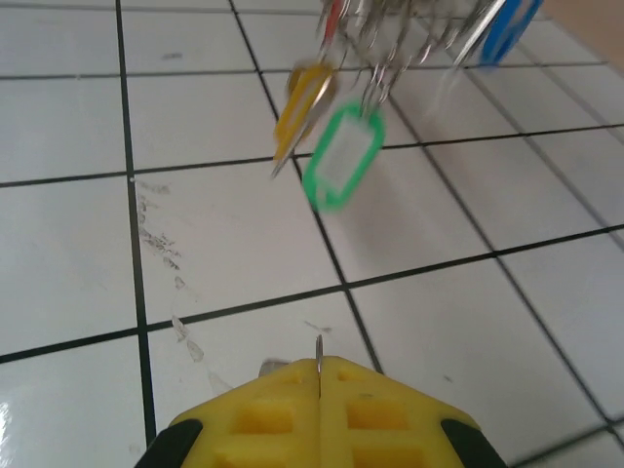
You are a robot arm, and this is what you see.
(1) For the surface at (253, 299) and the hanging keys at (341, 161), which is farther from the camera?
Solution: The surface at (253, 299)
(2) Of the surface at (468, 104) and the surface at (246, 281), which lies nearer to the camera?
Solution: The surface at (246, 281)
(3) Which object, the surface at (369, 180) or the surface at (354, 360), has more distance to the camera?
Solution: The surface at (369, 180)
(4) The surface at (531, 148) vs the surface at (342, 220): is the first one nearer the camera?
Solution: No
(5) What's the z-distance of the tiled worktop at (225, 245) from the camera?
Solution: Approx. 20.6 cm
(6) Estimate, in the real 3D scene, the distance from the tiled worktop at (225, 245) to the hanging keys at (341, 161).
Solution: Approx. 8.7 cm
